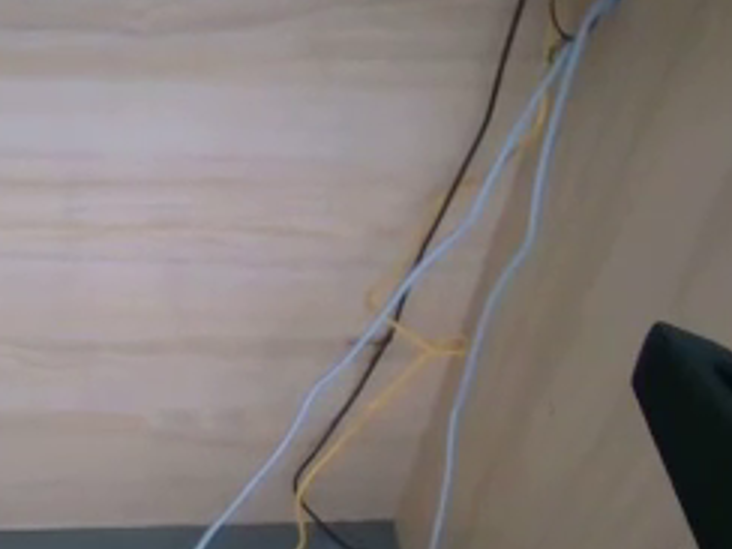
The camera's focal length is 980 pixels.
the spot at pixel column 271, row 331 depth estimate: 104.1 cm.
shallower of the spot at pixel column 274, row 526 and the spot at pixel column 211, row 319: The spot at pixel column 211, row 319.
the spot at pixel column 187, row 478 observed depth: 116.2 cm.
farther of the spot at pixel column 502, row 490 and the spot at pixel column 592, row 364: The spot at pixel column 502, row 490.
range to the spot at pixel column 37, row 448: 108.2 cm.
